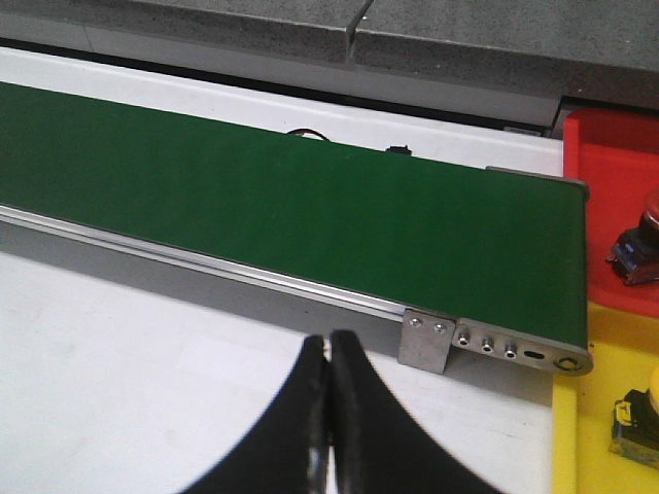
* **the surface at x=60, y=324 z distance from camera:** 40.9 cm
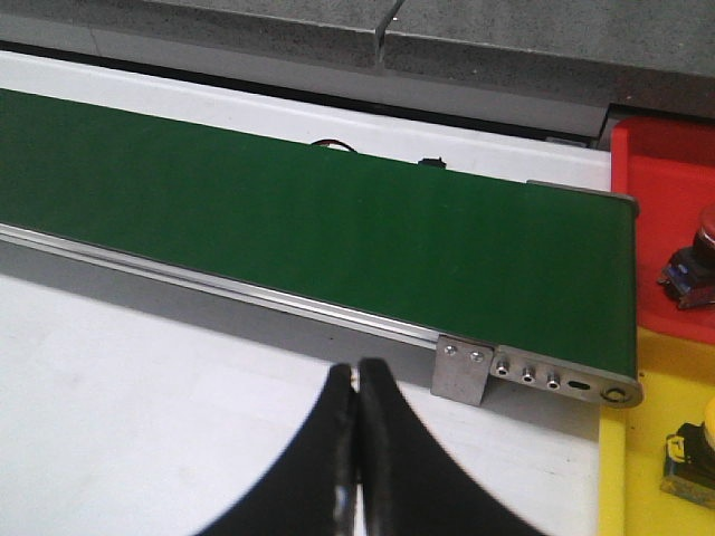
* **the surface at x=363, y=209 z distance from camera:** 39.8 cm
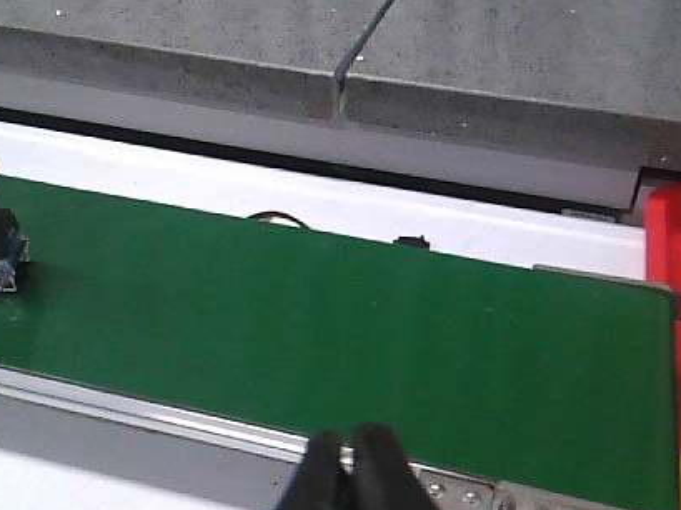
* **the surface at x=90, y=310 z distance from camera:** 44.0 cm
